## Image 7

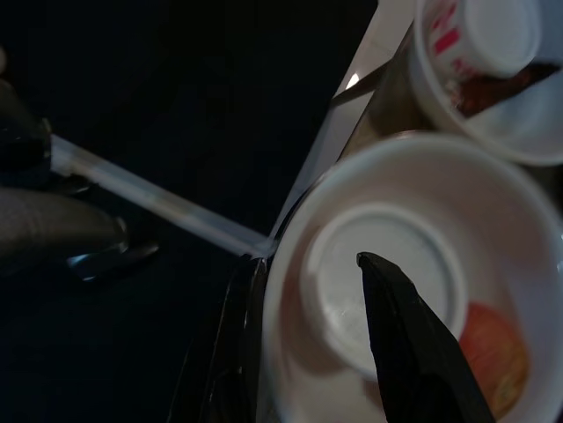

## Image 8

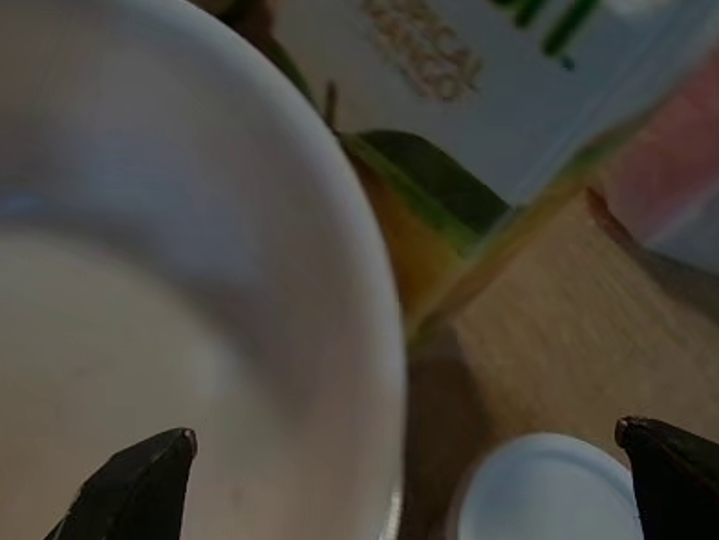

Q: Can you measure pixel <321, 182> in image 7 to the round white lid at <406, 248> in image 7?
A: Around 2.1 in, point to point.
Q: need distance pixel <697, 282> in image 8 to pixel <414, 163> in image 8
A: Around 7.9 in, point to point.
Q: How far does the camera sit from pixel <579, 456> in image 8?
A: Around 8.2 in.
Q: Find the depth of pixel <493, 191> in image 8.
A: I'd estimate 5.7 in.
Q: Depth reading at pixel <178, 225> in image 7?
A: Depth: 35.0 in.
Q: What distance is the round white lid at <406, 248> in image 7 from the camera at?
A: Roughly 6.3 in from the viewpoint.
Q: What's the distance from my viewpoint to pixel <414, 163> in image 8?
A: The camera is 6.1 in from pixel <414, 163> in image 8.
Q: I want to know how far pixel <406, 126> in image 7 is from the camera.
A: 9.8 in from the camera.
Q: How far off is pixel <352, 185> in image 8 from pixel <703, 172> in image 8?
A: Around 6.9 in, point to point.
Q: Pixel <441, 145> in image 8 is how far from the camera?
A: Somewhere near 5.8 in.
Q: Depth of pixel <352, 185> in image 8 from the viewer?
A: It's about 6.3 in away.
